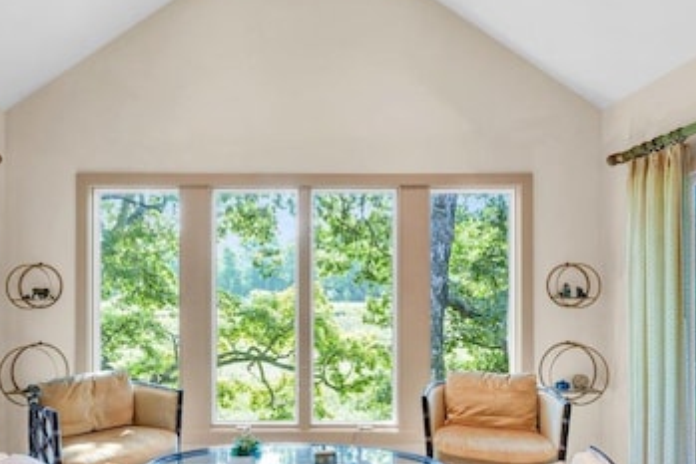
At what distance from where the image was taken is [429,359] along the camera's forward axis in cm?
498

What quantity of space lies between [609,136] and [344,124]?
1923mm

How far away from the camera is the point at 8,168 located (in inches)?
186

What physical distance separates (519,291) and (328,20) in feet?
8.14

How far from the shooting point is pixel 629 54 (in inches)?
168

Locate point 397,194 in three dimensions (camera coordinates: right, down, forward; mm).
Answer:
(359, -276, 5021)

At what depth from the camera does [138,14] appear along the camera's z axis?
476 centimetres

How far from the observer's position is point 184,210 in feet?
15.9

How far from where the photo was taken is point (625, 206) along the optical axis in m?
4.74

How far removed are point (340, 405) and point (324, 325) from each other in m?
0.62

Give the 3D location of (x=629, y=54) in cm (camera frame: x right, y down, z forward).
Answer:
(169, -107, 426)

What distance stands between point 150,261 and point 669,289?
11.4ft

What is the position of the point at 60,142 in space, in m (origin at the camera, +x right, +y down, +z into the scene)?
(-2.15, -0.67, 4.78)

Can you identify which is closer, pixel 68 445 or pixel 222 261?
pixel 68 445

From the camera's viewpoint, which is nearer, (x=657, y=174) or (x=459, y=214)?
(x=657, y=174)

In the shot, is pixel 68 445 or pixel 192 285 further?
pixel 192 285

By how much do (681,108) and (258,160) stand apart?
8.98 feet

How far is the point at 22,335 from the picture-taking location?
465cm

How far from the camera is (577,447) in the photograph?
197 inches

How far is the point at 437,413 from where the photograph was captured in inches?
171

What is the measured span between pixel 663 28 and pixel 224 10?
289 cm
